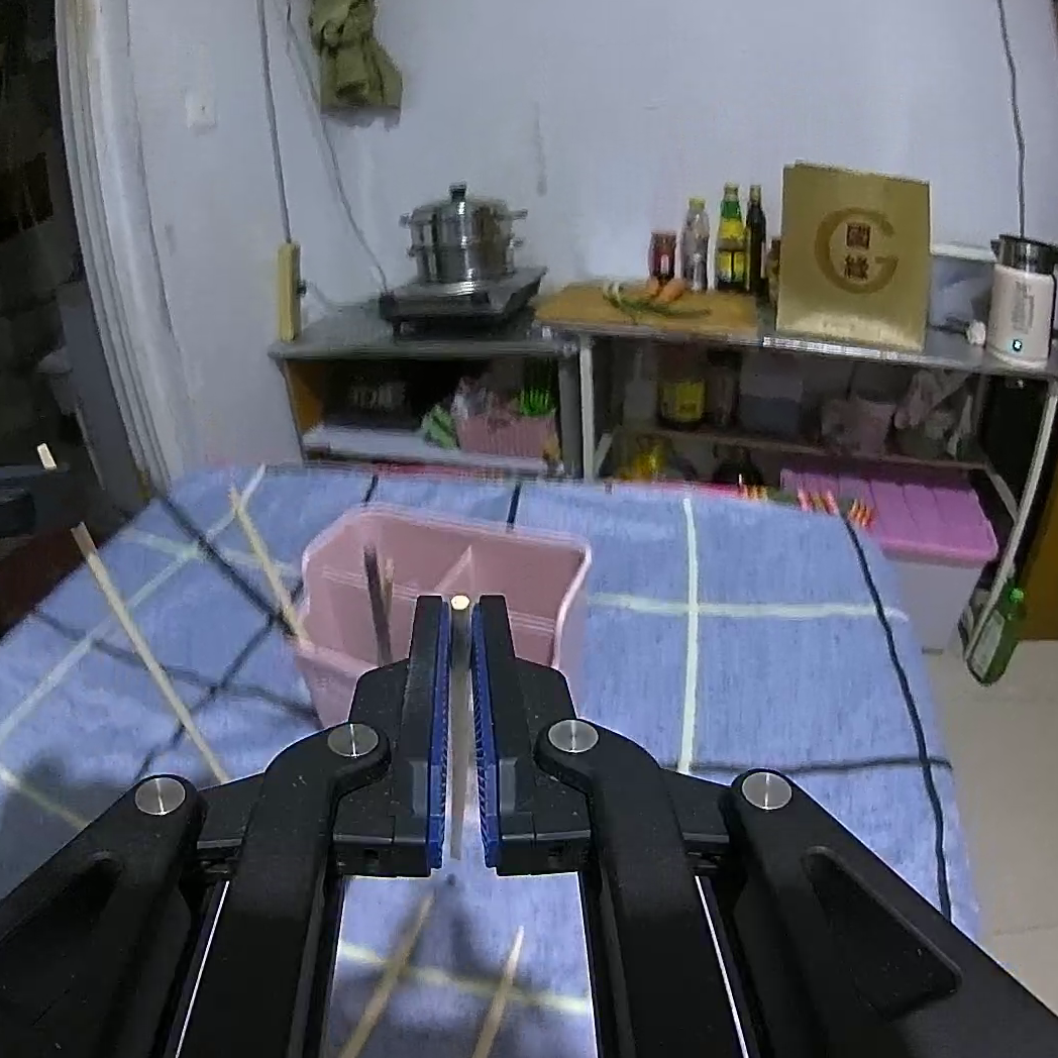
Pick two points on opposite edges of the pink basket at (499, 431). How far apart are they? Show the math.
Actual size ≈ 22.7 cm
Edges: (455, 428), (557, 439)
Size in pixels = √((557 − 455)² + (439 − 428)²) = 103 px
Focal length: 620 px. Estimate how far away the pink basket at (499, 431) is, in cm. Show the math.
Distance from the camera = focal length × actual size ÷ size in pixels = 620 × 22.7 ÷ 103 = 136.6 cm
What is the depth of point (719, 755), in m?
0.32
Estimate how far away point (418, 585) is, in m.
0.37
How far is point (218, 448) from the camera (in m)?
1.35
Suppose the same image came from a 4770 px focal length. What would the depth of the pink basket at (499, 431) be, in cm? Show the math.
Distance from the camera = focal length × actual size ÷ size in pixels = 4770 × 22.7 ÷ 103 = 1051.3 cm
